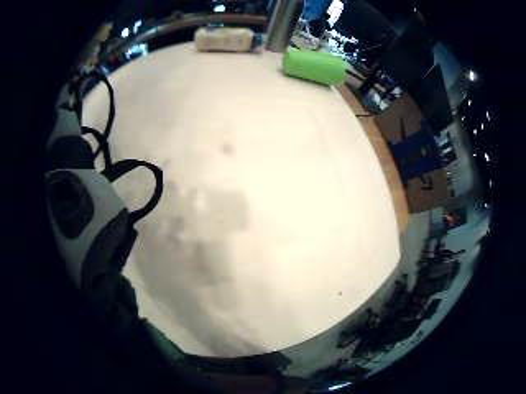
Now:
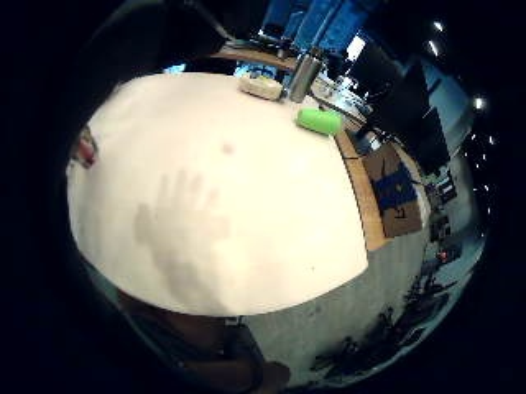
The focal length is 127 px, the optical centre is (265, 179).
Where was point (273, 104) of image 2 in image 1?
[246, 56]
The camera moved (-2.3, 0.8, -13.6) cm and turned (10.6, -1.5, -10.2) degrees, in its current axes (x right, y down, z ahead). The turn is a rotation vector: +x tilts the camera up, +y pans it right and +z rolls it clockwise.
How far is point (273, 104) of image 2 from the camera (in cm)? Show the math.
Match in image 1: (246, 56)
Lens distortion: too large to triangulate
Depth by eye ≈ 41.1 cm
